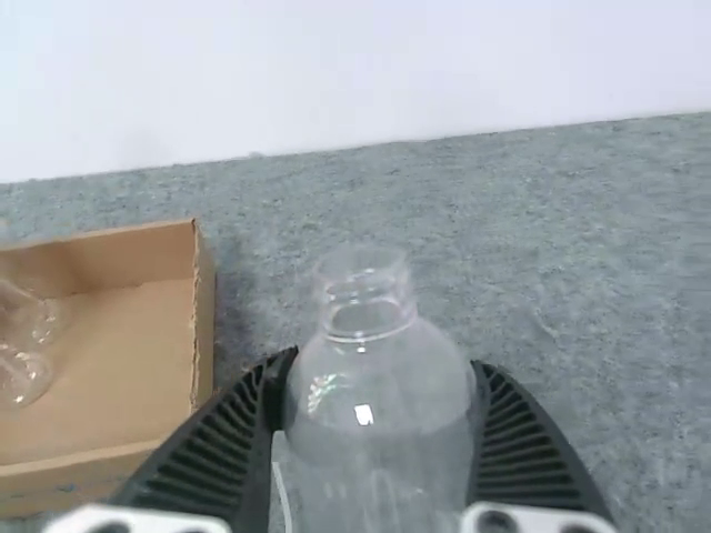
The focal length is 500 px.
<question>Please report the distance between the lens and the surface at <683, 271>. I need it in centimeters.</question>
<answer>36.9cm, roughly.</answer>
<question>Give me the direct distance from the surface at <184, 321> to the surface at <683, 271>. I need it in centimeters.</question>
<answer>roughly 36.0cm</answer>
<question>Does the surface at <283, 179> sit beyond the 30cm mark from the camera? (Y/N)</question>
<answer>Y</answer>
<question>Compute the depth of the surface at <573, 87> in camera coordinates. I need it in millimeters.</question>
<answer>Its depth is about 471mm.</answer>
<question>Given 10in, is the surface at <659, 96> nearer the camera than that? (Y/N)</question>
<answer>N</answer>
